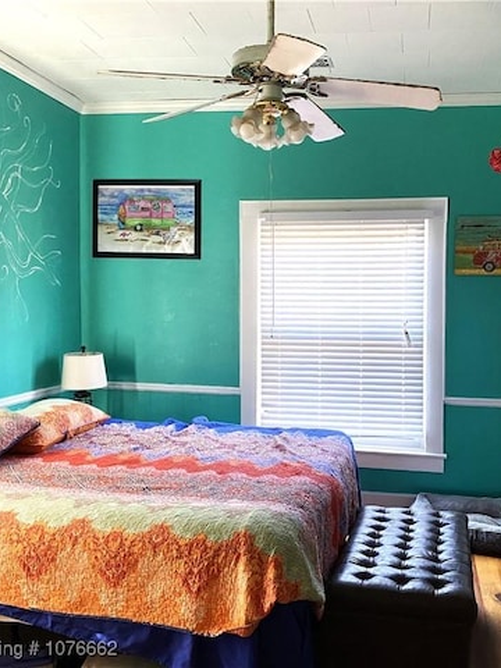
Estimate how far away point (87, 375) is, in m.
4.035
